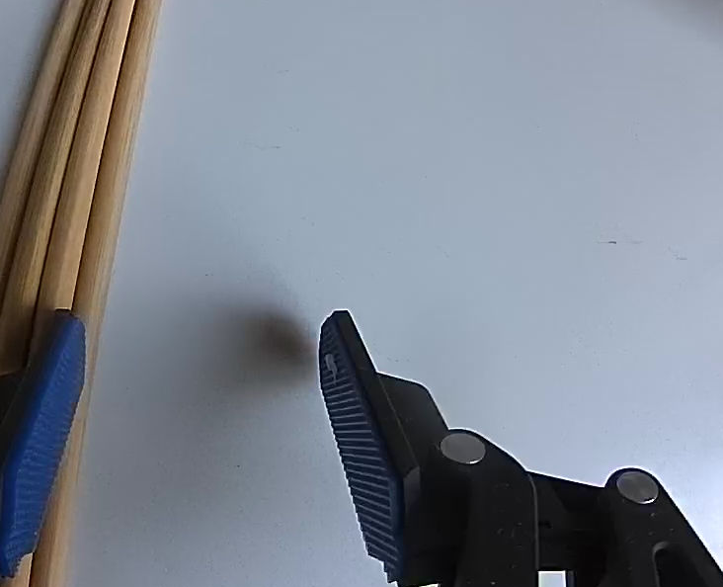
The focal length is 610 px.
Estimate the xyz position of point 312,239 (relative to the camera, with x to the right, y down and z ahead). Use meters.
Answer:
(-0.011, -0.013, 0.141)

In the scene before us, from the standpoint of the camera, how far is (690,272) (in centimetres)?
15.9

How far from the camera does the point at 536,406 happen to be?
0.140 metres

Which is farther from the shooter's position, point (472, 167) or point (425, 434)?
point (472, 167)

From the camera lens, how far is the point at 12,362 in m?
0.116

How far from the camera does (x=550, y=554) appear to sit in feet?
0.262

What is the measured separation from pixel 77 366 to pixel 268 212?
5.7 cm

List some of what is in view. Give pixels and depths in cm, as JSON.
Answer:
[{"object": "loose chopsticks", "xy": [90, 150], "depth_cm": 13.1}, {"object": "white counter", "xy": [495, 111], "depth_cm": 16.2}]

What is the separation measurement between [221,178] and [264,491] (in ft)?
0.242

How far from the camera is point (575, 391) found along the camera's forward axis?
14.3 centimetres

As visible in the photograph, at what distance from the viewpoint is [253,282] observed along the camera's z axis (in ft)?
0.446

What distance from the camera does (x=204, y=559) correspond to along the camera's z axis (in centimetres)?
11.7

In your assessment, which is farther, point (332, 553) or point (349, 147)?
point (349, 147)

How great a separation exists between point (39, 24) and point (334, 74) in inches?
3.47

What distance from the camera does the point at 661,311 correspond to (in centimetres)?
15.4

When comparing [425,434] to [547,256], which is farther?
[547,256]

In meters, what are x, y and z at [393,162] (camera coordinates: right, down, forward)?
(0.009, -0.032, 0.151)
